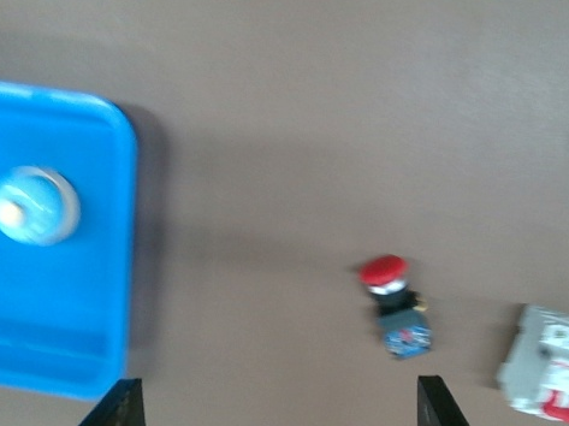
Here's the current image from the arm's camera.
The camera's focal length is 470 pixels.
1. Estimate how far from the lens the spot at (533, 211) is. (in inches)
about 14.1 inches
2. camera to the spot at (159, 224) distance pls
(in inches)
about 16.0 inches
3. Along the viewing direction, how far away is the spot at (94, 43) (inches)?
about 15.1 inches
4. Distance of the spot at (501, 307) from the lens (inches)?
about 14.9 inches
5. distance camera the spot at (403, 117)
(in inches)
about 14.1 inches
